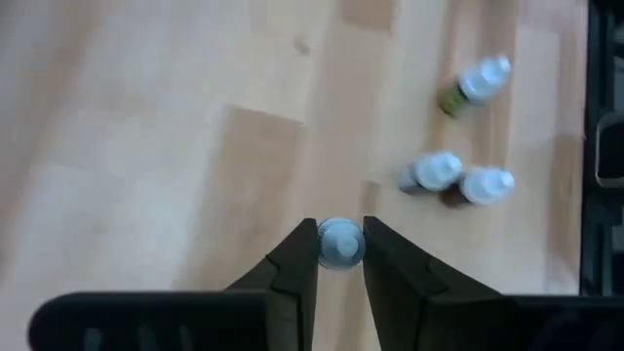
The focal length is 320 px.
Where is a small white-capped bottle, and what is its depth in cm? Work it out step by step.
Pixel: (482, 82)
Endpoints: (441, 109), (510, 63)
Size in the image = √((510 − 441)² + (109 − 63)²) = 83 px
Real size ≈ 4.6 cm
Depth = focal length × real size / size in the image = 320 × 4.6 / 83 = 17.7 cm
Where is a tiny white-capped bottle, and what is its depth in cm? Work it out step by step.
Pixel: (430, 175)
Endpoints: (428, 154), (432, 190)
Size in the image = √((432 − 428)² + (190 − 154)²) = 36 px
Real size ≈ 1.8 cm
Depth = focal length × real size / size in the image = 320 × 1.8 / 36 = 16.0 cm
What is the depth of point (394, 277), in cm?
7.0
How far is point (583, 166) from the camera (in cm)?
20.6
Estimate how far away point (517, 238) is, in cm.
19.2
